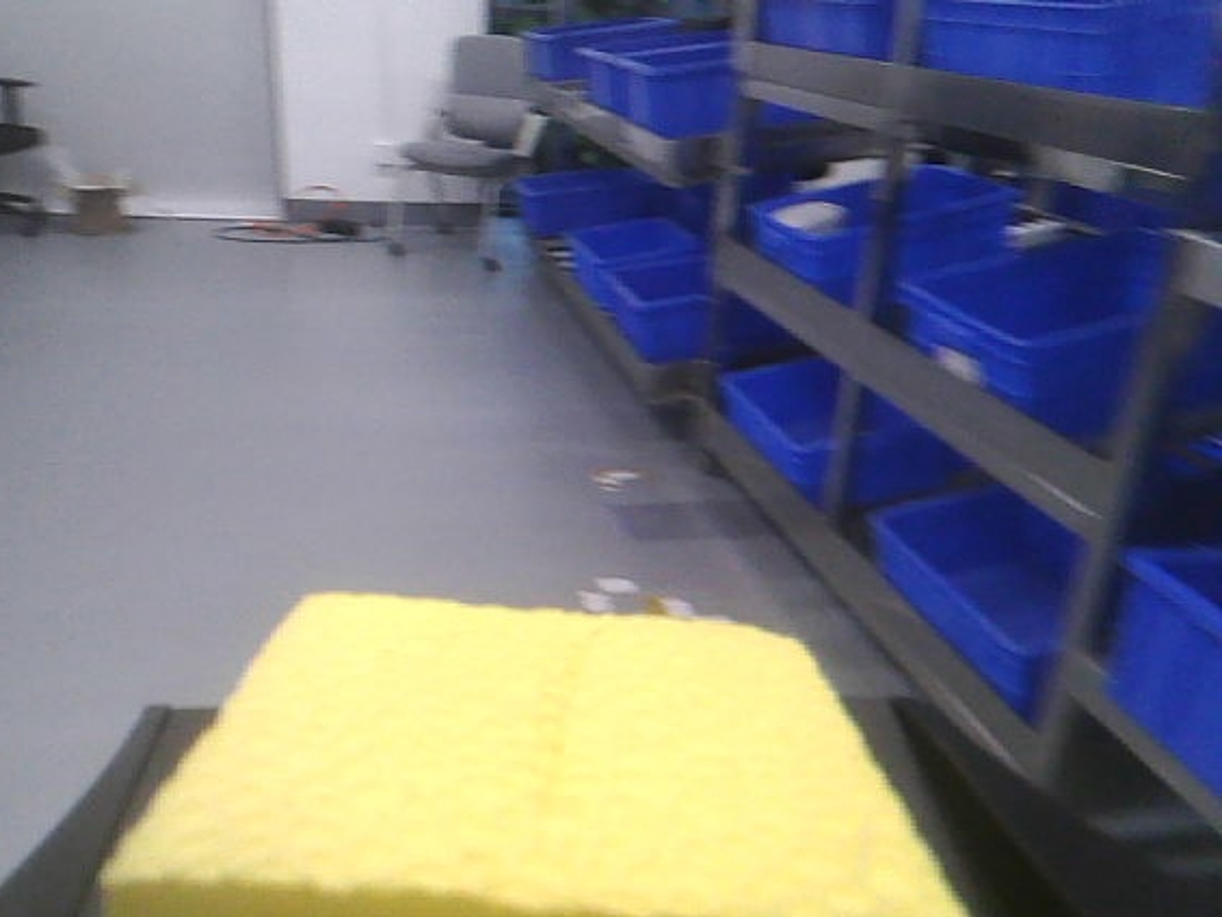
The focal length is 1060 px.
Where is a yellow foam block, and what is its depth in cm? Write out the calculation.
Pixel: (455, 820)
Endpoints: (143, 816), (907, 816)
Apparent size = 907 − 143 = 764 px
True size ≈ 5.8 cm
Depth = focal length × true size ÷ apparent size = 1060 × 5.8 ÷ 764 = 8.0 cm
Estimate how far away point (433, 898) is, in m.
0.071
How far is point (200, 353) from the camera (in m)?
3.058
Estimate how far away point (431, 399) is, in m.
2.811
